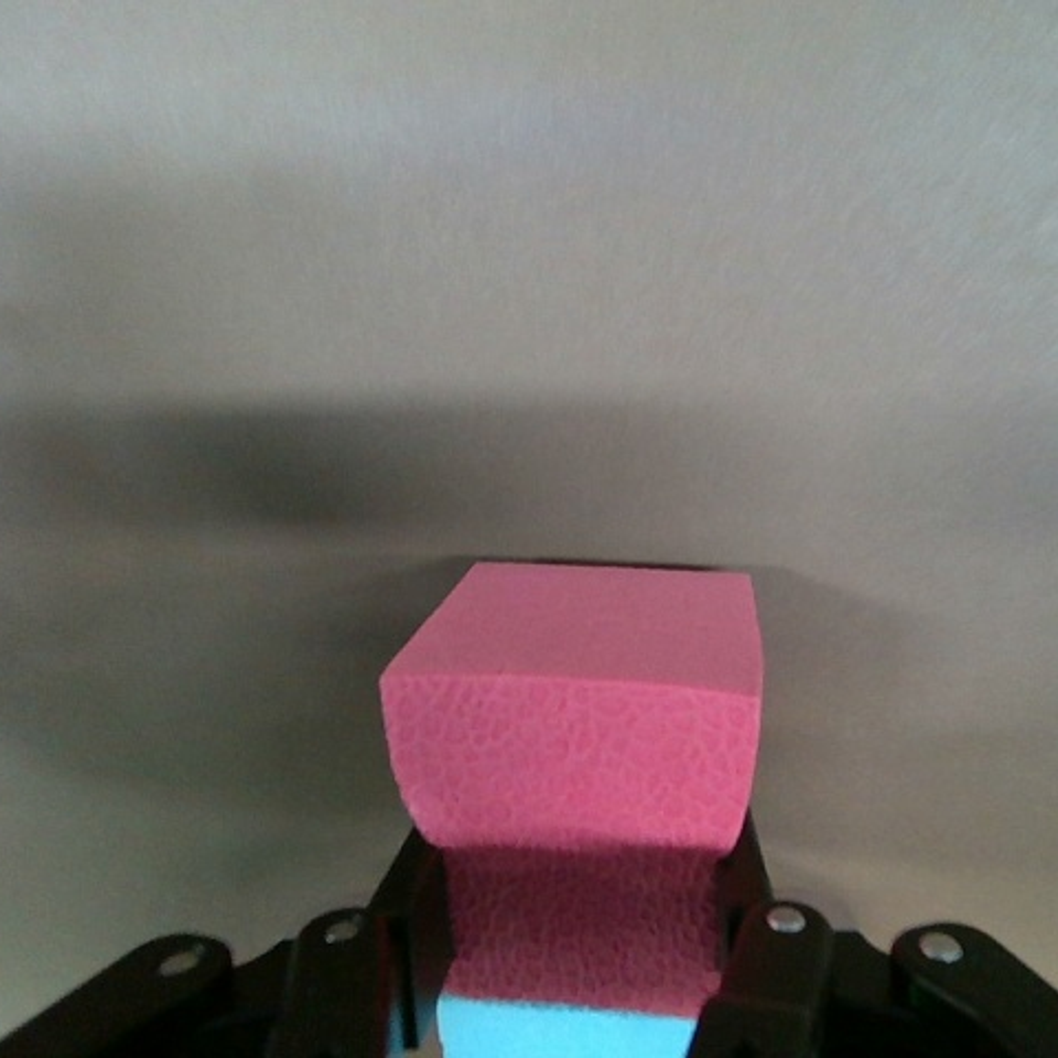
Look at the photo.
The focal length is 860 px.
- How broad is the pink block at 571,706 in centimeters? Return JSON.
- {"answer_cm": 5.6}
